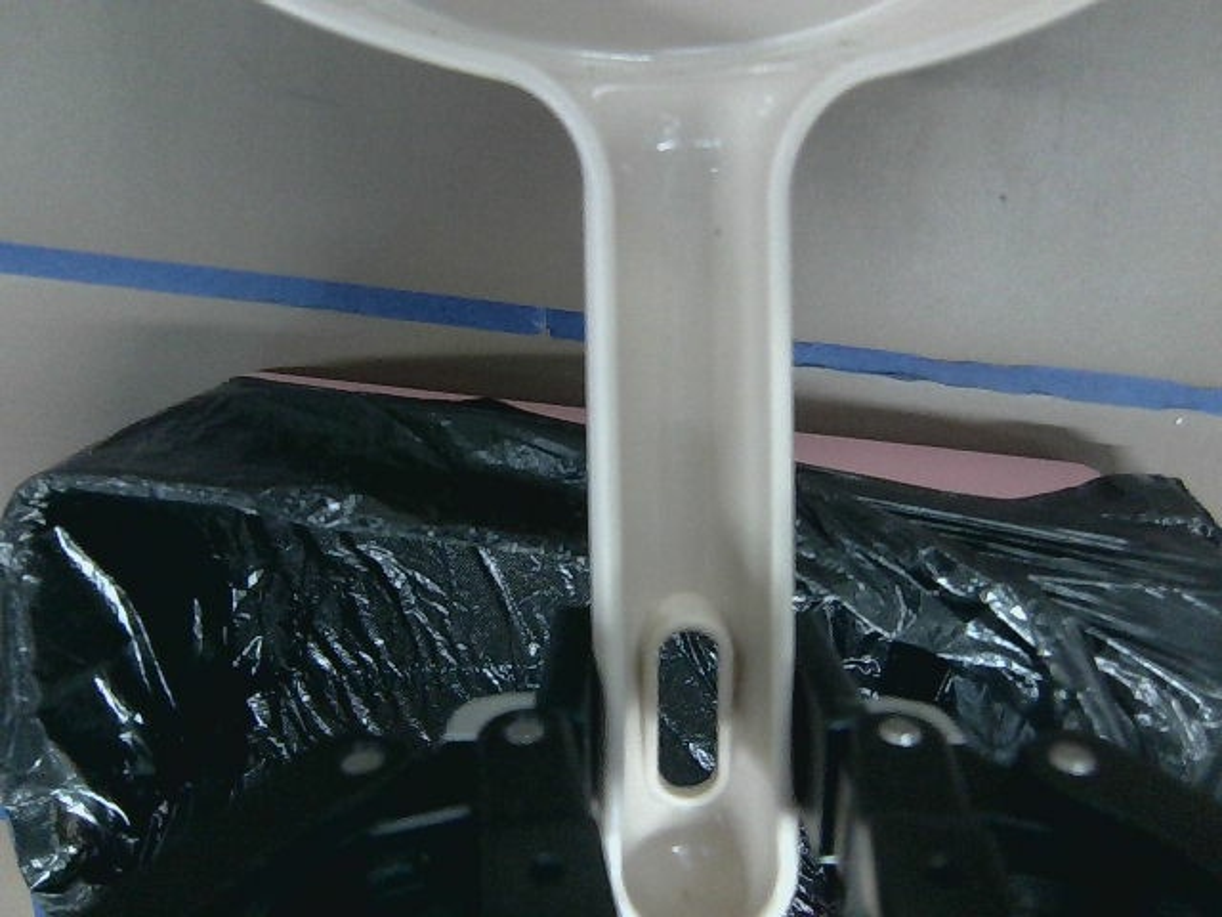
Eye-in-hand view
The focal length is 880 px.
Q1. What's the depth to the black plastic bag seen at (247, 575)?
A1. around 30.7cm

